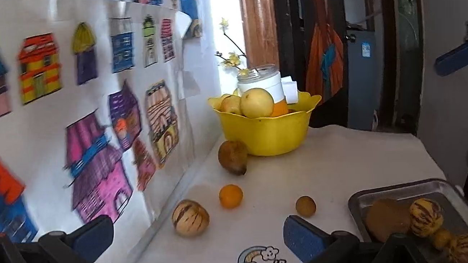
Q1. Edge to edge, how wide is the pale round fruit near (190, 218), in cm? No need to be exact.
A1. Something like 5 cm.

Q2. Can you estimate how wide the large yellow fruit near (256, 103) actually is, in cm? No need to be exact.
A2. 6 cm wide.

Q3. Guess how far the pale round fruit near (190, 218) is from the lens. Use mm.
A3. It's roughly 316 mm from the lens.

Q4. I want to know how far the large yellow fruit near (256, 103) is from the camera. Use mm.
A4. Depth: 412 mm.

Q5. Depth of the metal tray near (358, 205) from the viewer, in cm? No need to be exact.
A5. That's 32 cm.

